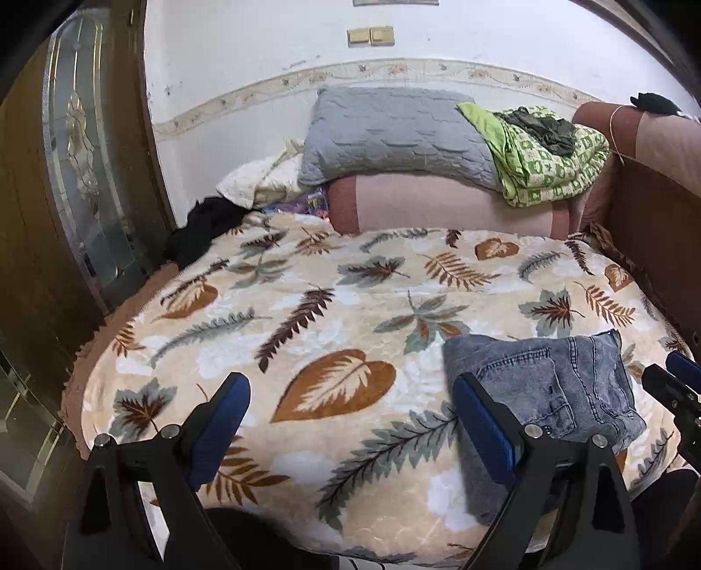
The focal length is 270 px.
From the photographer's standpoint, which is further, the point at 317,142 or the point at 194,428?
the point at 317,142

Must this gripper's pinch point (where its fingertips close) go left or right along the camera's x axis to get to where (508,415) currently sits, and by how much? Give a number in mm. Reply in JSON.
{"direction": "right", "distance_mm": 57}

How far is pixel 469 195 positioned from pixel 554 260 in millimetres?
302

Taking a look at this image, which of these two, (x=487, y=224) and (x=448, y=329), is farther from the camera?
(x=487, y=224)

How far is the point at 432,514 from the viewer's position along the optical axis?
194 millimetres

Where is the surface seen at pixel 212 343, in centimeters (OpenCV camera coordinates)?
(-23.3, 7.2, 41.2)

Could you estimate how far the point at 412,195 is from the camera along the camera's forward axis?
71.1 centimetres

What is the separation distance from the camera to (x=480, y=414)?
0.084 m

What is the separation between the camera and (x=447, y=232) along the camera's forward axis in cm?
71.5

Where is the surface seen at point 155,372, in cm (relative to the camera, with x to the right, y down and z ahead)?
(-32.9, 12.0, 35.9)

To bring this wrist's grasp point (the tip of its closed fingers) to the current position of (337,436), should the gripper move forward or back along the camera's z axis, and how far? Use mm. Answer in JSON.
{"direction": "forward", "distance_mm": 144}

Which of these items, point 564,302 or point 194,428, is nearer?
point 194,428

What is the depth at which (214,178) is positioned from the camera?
1034 mm

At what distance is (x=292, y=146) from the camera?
2.672 feet

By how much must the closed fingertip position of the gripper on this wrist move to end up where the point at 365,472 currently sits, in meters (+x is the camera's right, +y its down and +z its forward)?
(0.017, 0.142, 0.108)

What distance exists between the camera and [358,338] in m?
0.410

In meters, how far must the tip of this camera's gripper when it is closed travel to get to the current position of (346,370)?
0.234

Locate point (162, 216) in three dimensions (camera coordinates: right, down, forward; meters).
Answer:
(-0.906, -0.411, 1.028)

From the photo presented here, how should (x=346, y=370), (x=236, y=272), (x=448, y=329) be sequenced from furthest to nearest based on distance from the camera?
1. (x=236, y=272)
2. (x=448, y=329)
3. (x=346, y=370)

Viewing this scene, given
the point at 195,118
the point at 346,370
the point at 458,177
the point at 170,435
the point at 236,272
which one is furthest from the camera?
the point at 195,118

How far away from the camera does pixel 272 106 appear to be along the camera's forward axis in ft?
2.726

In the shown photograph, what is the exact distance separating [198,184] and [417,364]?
126.2 centimetres

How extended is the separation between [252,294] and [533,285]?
587mm

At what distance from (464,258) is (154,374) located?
2.224 ft

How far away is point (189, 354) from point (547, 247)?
898mm

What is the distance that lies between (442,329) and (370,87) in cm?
89.1

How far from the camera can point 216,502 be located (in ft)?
0.685
